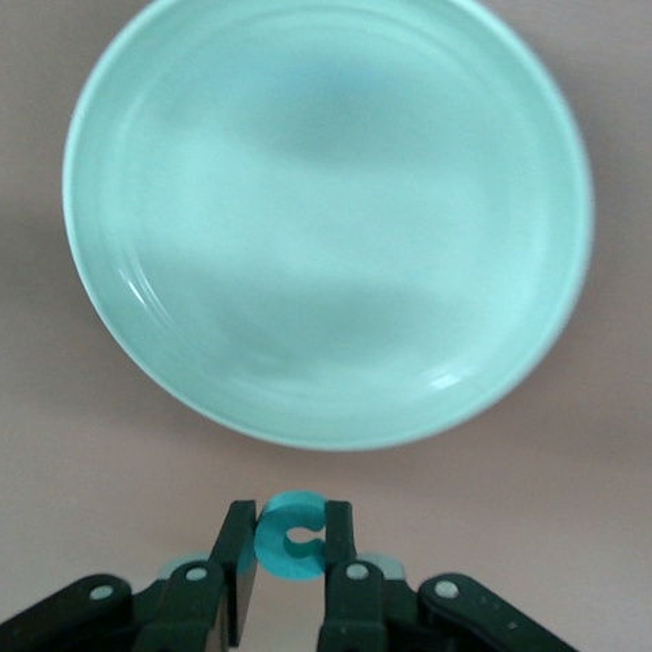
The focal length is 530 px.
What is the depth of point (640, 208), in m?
0.207
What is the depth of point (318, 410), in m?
0.258
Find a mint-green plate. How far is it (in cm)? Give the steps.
Position in the image: (328, 203)
Edges: (67, 224), (591, 224)
Apparent size = 591 - 67 = 524 px
Real size ≈ 19.6 cm
Distance from the camera = focal length × real size / apparent size = 530 × 19.6 / 524 = 19.8 cm
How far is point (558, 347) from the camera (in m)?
0.245
